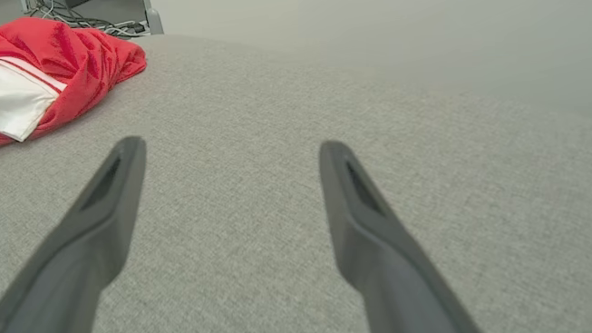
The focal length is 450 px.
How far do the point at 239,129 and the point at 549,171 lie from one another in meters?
0.205

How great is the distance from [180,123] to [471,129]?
0.219m

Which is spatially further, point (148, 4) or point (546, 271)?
point (148, 4)

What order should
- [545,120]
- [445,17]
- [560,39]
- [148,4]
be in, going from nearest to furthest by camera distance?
1. [545,120]
2. [560,39]
3. [445,17]
4. [148,4]

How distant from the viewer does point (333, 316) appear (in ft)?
0.677

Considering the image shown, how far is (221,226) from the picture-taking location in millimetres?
254

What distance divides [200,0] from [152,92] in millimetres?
598

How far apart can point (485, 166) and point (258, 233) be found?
5.83 inches

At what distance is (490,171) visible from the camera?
0.935ft

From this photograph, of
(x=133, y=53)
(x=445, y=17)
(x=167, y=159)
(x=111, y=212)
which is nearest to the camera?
(x=111, y=212)

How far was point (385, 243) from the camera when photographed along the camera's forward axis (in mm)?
81

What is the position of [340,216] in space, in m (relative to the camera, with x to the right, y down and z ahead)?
(0.008, 0.010, 0.090)

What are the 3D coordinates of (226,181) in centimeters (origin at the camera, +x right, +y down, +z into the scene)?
(-4.6, 1.0, 28.7)

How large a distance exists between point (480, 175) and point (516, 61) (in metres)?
0.404

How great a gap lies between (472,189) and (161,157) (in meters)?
0.204

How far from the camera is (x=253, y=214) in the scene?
0.260 meters

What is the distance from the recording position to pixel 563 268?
0.222 meters

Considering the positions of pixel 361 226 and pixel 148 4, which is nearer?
pixel 361 226

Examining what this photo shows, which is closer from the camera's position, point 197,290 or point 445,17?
point 197,290

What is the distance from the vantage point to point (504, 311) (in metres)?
0.205

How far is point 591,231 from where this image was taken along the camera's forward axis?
9.44 inches

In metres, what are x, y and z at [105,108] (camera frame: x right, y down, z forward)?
(-0.175, -0.053, 0.388)

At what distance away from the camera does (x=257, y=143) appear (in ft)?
1.058
